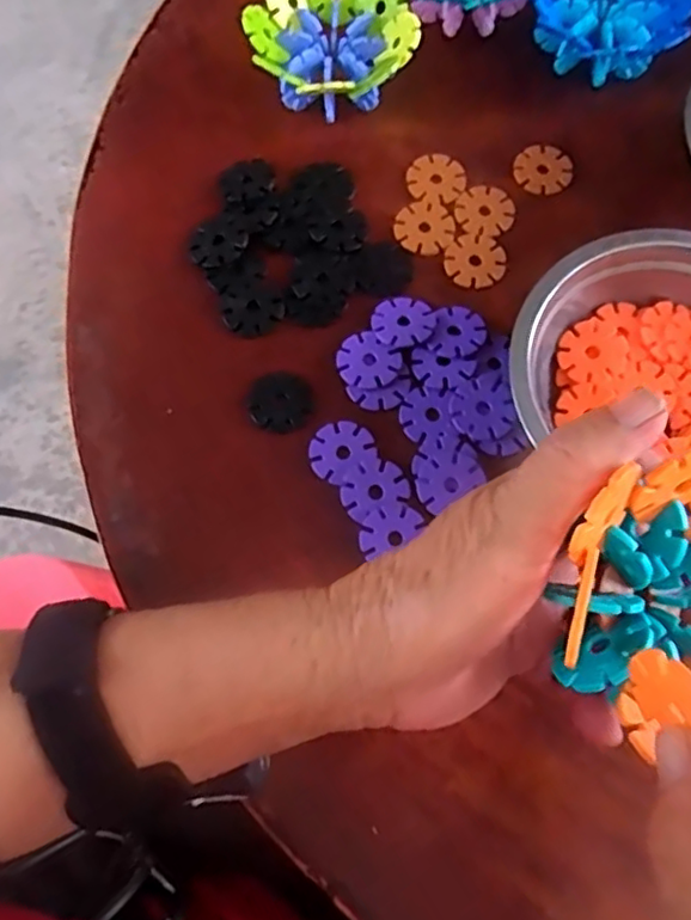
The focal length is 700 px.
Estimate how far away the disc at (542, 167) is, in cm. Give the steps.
Edges: (512, 170), (573, 170)
Real size ≈ 3.4 cm
Apparent size = 573 − 512 = 61 px
Depth = focal length × real size / apparent size = 700 × 3.4 / 61 = 39.0 cm
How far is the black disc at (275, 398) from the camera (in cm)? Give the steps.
Edges: (244, 401), (315, 401)
Real size ≈ 3.5 cm
Apparent size = 315 − 244 = 71 px
Depth = focal length × real size / apparent size = 700 × 3.5 / 71 = 34.5 cm
